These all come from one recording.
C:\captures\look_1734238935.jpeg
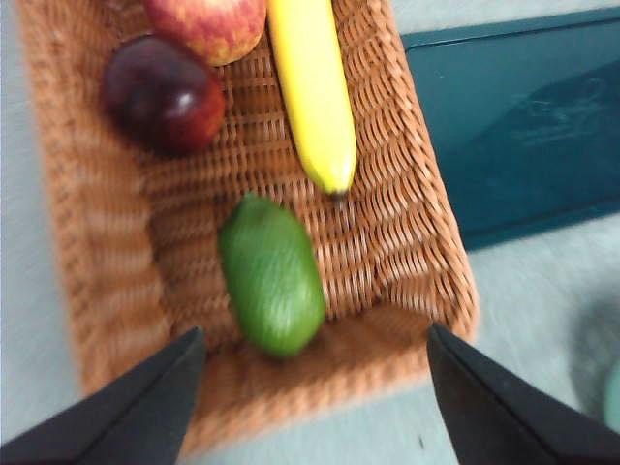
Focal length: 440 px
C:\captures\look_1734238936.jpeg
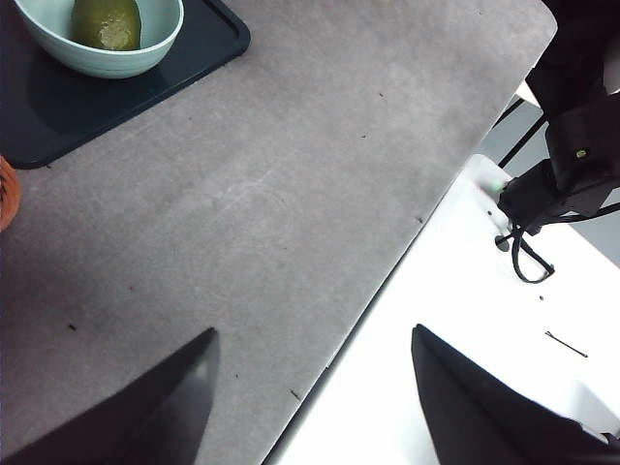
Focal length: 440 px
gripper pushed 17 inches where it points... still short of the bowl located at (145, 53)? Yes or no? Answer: no
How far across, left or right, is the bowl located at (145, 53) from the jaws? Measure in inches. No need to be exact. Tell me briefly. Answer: Should be 5 inches to the left.
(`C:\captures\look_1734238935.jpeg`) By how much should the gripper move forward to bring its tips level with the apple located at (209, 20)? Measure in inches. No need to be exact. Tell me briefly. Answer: The apple located at (209, 20): 6 inches.
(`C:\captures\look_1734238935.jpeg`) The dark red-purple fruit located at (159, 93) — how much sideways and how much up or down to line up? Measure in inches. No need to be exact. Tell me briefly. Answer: Move the gripper 3 inches to the left and 2 inches up.
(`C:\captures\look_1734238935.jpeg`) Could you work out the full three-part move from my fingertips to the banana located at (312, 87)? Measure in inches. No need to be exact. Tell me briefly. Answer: Move 0 inches to the left, 2 inches up and 7 inches forward.
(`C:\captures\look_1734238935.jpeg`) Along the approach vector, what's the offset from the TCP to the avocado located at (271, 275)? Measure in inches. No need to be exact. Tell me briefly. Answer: Approximately 4 inches.
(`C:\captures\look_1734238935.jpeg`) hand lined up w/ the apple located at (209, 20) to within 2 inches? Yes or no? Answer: no
